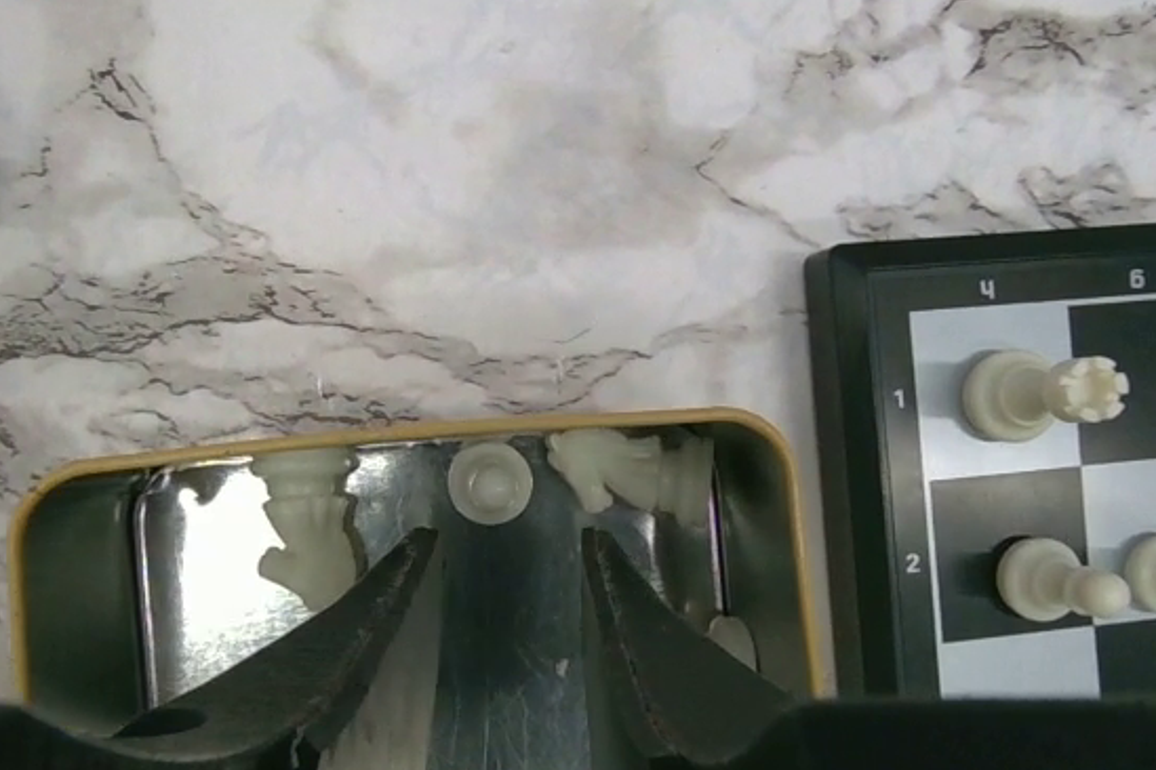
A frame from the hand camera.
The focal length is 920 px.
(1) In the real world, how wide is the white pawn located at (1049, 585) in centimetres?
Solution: approximately 1.3cm
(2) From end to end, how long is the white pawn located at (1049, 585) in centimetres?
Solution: approximately 2.3cm
